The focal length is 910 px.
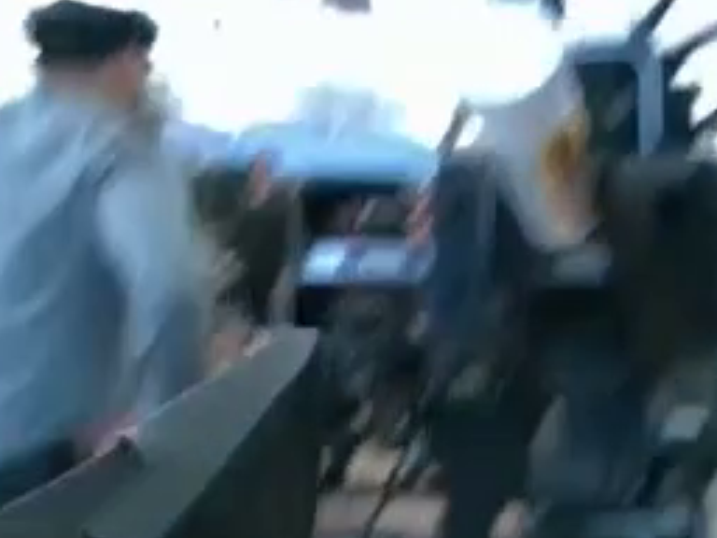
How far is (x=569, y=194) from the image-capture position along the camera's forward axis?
292 millimetres

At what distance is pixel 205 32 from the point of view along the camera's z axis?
5.256 meters

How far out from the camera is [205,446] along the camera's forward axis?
0.076 m

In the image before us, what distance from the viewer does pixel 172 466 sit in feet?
0.239

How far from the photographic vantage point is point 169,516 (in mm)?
65

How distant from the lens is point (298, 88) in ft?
17.191

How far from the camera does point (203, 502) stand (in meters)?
0.068

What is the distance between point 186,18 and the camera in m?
5.232

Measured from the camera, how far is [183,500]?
0.067 m
